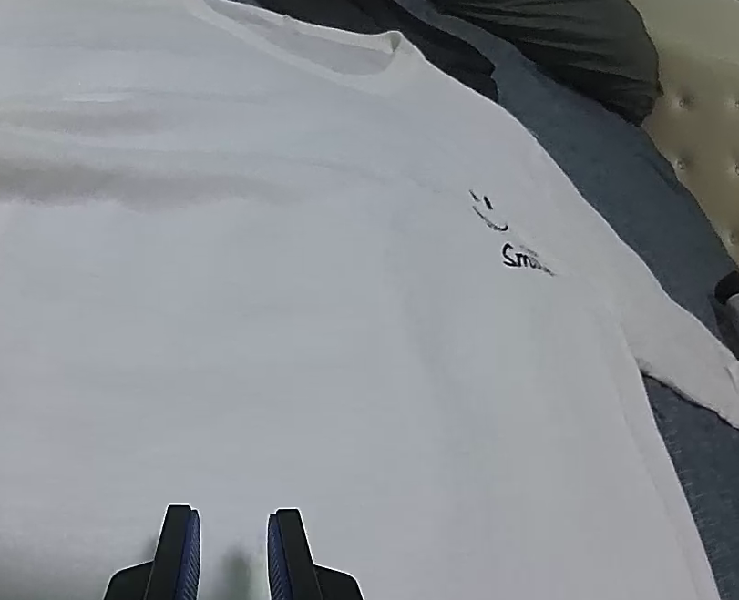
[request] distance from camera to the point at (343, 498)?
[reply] 16.3 centimetres, roughly.
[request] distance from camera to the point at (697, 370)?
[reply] 48.9 centimetres, roughly.
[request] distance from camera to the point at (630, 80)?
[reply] 91.9 centimetres, roughly.
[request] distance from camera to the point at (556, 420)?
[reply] 26.0 centimetres, roughly.
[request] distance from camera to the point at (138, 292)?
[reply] 15.9 centimetres, roughly.
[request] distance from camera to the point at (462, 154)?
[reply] 39.3 centimetres, roughly.
